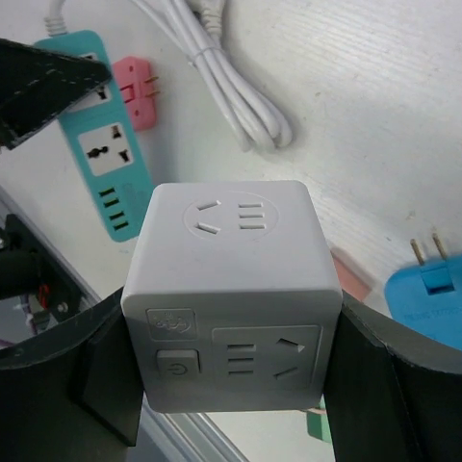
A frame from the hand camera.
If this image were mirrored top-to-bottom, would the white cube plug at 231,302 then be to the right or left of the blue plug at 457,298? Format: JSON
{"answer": "left"}

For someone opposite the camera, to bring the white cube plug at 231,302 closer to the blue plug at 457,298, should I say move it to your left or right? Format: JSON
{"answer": "left"}

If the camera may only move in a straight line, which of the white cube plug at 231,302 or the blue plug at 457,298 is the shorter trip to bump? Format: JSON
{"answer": "the white cube plug"}

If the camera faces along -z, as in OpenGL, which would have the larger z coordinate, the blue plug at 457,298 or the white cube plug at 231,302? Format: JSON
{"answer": "the white cube plug"}

